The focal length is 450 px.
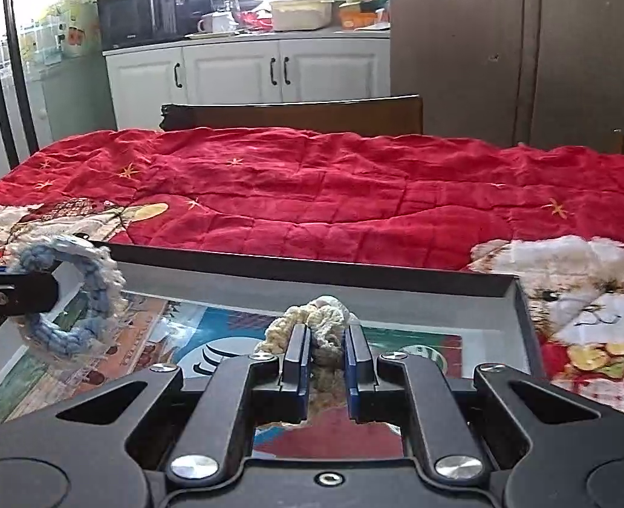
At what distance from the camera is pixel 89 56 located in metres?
1.908

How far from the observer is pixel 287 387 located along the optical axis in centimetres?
9.4

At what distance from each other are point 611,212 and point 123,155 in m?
0.563

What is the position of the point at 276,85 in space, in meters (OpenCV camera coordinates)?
(-0.146, -0.675, 1.721)

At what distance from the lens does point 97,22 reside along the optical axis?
1.885 m

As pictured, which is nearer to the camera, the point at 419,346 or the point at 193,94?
the point at 419,346

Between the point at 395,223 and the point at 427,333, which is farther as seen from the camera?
the point at 395,223

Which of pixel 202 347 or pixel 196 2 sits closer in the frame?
pixel 202 347

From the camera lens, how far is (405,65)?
1.236 metres

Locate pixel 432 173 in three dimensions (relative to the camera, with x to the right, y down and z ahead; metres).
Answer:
(0.127, -0.084, 0.458)

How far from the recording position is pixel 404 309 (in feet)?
0.856

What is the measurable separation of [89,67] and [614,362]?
2.359 meters

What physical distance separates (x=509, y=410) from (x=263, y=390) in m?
0.049

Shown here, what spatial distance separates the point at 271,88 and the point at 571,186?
4.951 feet

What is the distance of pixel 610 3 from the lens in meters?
0.945

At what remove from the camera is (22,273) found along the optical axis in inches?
6.60

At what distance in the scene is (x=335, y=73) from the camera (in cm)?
163.9

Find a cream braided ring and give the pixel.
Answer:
[313,324]
